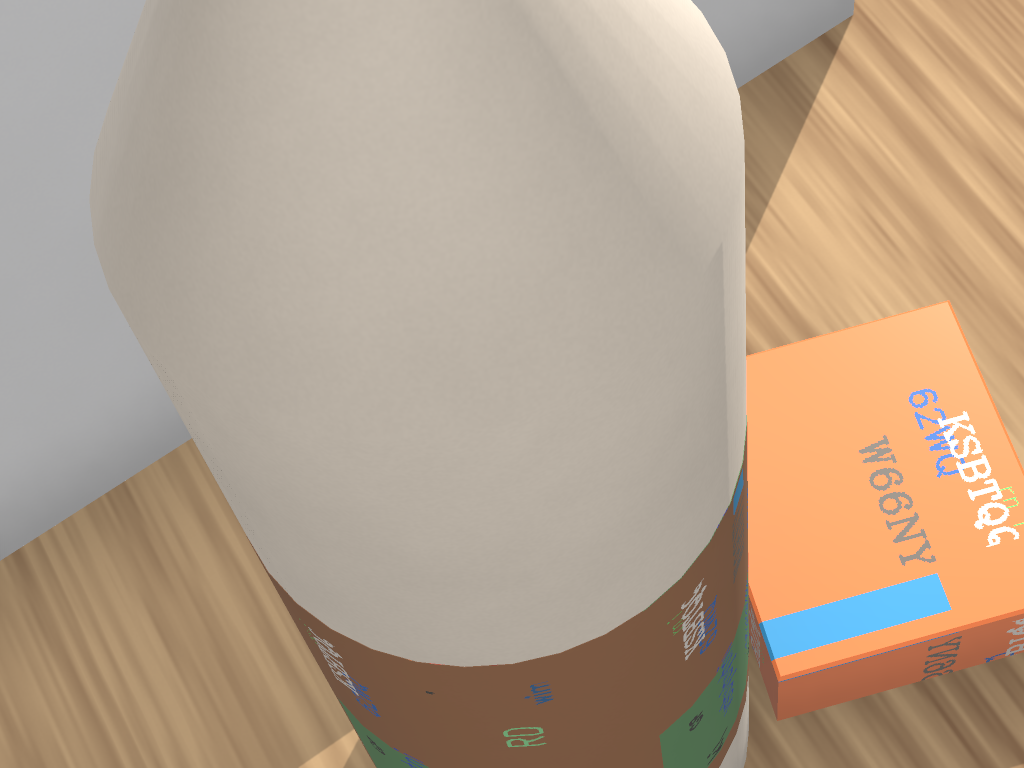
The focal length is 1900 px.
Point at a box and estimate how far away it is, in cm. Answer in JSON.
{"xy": [879, 512], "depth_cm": 44.1}
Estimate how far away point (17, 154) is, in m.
0.391
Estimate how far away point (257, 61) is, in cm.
20.7
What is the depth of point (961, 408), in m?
0.452
